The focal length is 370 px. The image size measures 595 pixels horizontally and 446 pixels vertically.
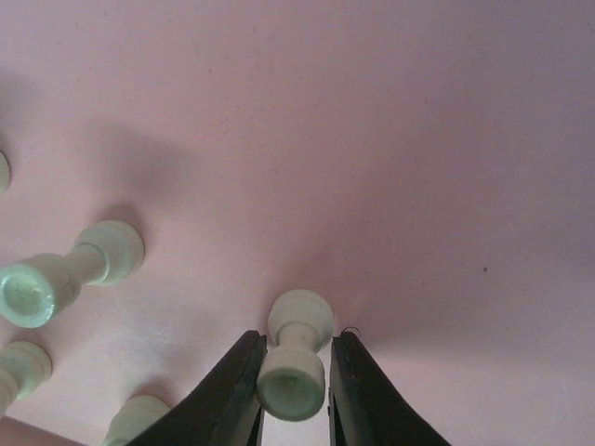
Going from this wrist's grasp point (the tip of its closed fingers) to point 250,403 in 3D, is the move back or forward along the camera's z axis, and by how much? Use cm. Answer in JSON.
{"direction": "back", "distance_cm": 2.1}

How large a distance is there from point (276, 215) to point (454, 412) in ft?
0.244

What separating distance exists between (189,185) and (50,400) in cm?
8.6

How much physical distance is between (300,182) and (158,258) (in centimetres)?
4.4

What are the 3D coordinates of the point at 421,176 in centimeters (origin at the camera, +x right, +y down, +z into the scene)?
(2.9, -1.1, 8.6)

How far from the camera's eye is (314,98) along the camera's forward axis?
0.084m

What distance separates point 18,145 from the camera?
0.095 meters

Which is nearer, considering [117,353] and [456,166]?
[456,166]

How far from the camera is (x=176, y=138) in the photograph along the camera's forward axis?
0.295ft

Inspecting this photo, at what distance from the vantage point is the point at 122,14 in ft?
0.276

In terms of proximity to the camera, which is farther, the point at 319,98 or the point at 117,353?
the point at 117,353

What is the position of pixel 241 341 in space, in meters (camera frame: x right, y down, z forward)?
(-0.013, 0.027, 0.084)

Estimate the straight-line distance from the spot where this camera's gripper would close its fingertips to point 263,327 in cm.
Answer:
1.3

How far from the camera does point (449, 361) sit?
9.7cm

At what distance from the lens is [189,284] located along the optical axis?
10.0cm

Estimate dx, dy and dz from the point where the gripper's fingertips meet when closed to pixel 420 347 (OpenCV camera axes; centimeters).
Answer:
(3.2, 0.0, 0.2)

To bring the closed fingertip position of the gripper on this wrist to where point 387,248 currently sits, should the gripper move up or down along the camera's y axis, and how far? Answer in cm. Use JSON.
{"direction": "up", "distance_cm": 2.7}

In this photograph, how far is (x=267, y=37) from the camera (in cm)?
8.2

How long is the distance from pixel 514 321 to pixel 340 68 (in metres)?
0.077

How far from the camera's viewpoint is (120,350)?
10.7 centimetres

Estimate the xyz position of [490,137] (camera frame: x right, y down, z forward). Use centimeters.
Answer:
(4.4, -1.9, 8.2)

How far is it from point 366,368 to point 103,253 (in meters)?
0.066

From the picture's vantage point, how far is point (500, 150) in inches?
3.26

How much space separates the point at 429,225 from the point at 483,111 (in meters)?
0.028
